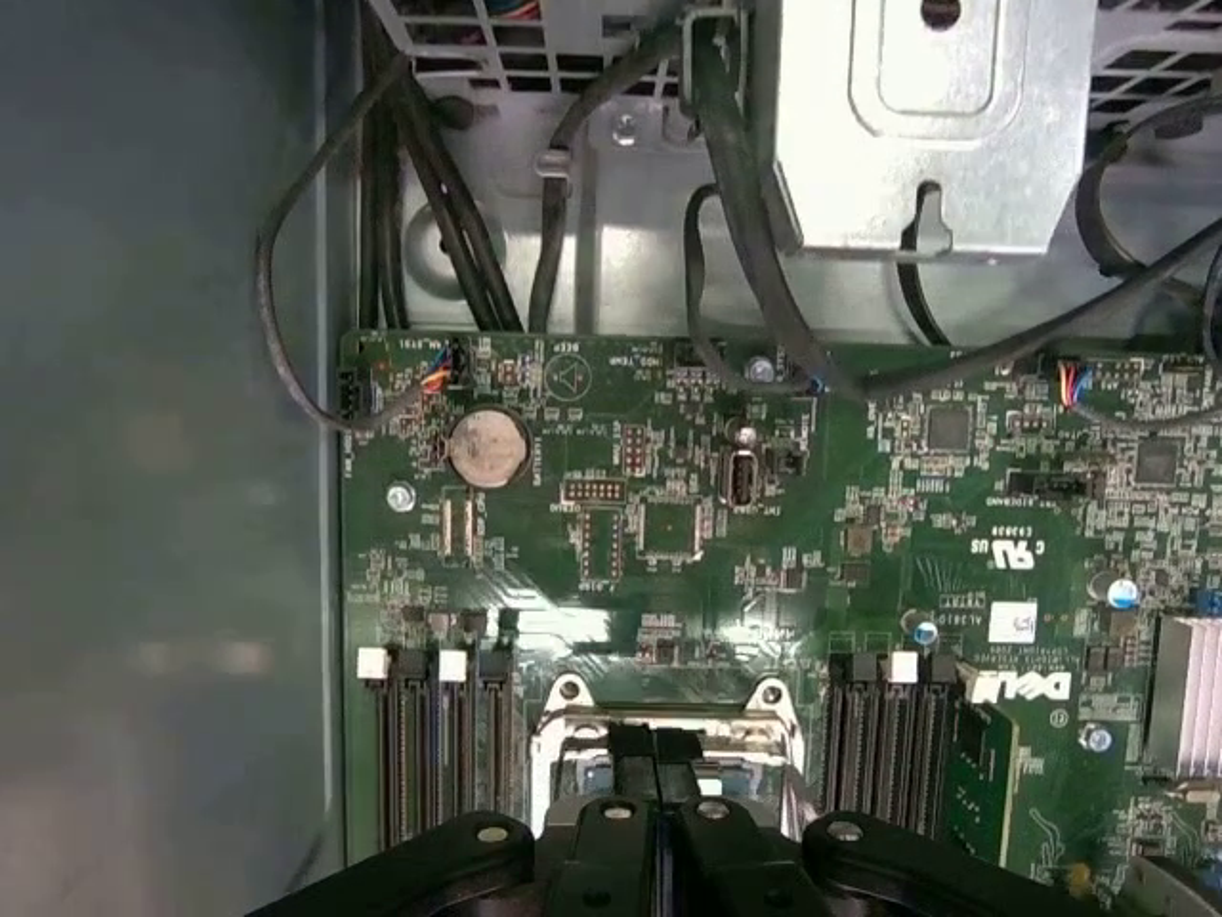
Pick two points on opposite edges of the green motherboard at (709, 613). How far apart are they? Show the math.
Real size ≈ 22.9 cm
Edge pixels: (344, 604), (1159, 626)
Size in pixels = √((1159 − 344)² + (626 − 604)²) = 815 px
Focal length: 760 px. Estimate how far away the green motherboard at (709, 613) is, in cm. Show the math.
Distance = focal length × real size / size in pixels = 760 × 22.9 / 815 = 21.4 cm
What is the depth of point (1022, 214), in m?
0.118
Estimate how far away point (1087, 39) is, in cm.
11.5
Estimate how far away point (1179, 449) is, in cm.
20.6
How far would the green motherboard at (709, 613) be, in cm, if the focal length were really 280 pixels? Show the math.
Distance = focal length × real size / size in pixels = 280 × 22.9 / 815 = 7.9 cm
